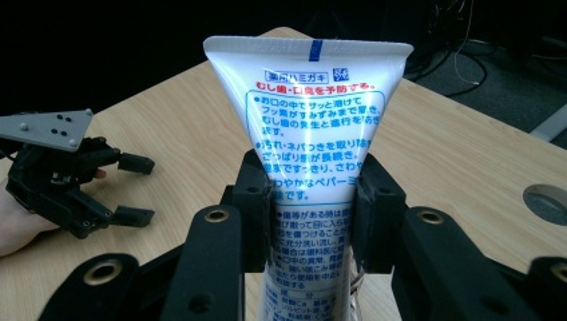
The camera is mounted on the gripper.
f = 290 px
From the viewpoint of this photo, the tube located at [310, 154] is 83 millimeters away.
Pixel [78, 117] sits 281 millimeters from the camera.
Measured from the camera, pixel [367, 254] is 79 millimeters away.
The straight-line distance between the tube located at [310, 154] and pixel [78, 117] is 289 millimeters.
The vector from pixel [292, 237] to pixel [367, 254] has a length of 22 millimeters.
